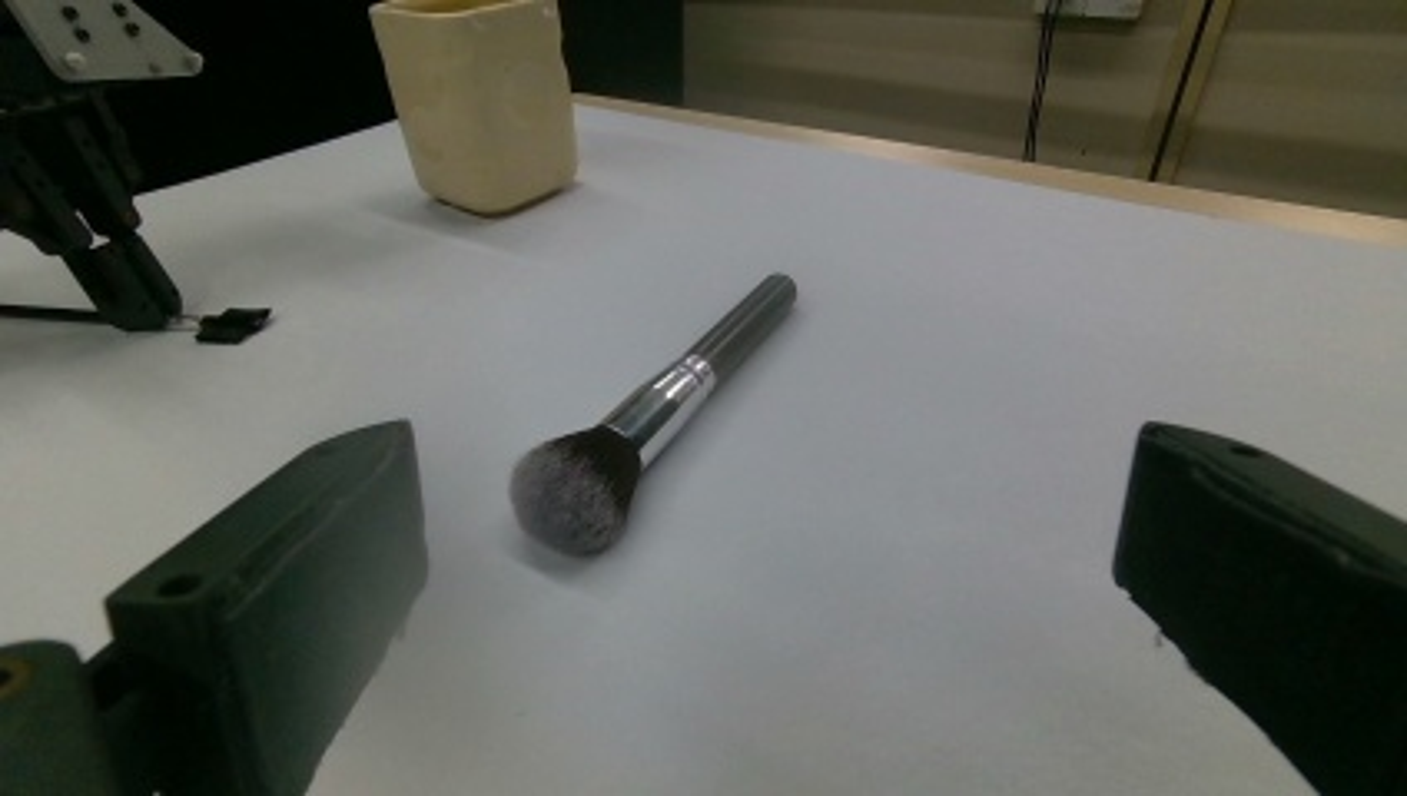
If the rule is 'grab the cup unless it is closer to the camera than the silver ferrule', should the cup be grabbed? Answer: yes
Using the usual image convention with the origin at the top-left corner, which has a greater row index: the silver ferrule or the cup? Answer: the silver ferrule
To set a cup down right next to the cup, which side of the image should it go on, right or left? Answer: left
